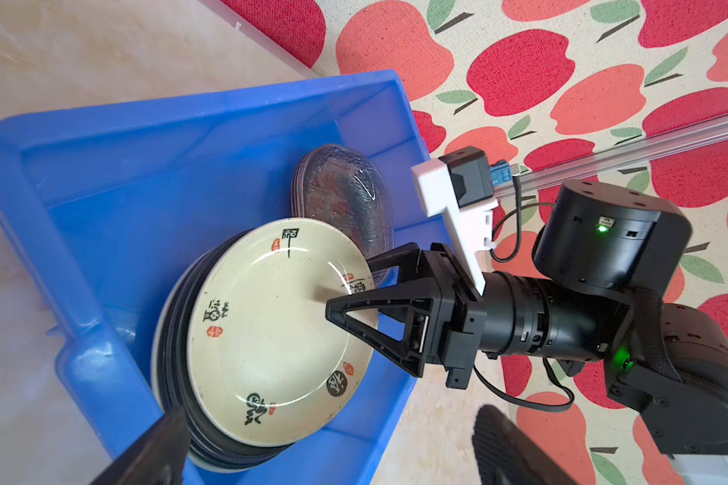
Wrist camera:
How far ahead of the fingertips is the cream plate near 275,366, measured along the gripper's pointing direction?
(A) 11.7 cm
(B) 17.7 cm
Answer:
(A)
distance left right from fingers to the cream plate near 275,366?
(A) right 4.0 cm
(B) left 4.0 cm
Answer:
(B)
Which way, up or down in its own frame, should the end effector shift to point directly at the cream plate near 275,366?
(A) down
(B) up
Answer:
(A)
